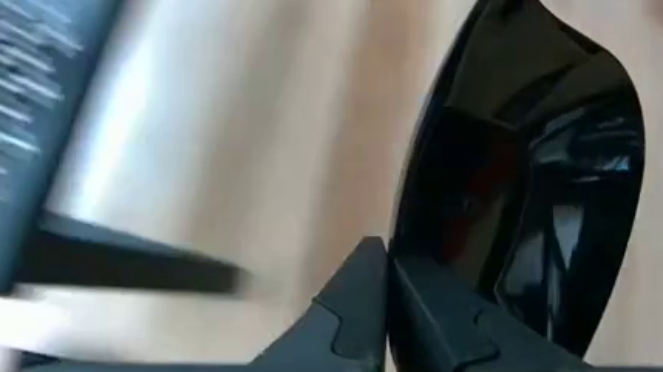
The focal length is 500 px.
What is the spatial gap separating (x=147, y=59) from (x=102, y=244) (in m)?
0.18

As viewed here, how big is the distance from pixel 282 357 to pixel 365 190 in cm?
19.2

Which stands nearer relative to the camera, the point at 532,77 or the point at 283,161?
the point at 532,77

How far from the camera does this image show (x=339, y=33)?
27.7 centimetres

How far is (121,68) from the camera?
0.31 m

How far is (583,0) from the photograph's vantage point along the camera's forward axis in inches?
9.58

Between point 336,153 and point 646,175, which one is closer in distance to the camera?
point 646,175

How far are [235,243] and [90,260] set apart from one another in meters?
0.11

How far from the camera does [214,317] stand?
0.25m

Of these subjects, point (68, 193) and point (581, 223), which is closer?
point (581, 223)

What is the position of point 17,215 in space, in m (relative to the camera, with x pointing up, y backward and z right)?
(-0.008, -0.130, -0.081)

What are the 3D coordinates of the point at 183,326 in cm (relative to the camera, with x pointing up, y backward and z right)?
(-7.2, -25.8, -7.6)

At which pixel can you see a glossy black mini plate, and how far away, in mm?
(527,161), 124 mm

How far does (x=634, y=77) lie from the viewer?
0.23 metres

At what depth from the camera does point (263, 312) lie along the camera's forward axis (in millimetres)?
248

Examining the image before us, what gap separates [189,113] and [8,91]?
0.15m

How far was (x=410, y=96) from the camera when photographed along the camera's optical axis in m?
0.26

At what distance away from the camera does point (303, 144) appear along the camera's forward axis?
0.27 meters
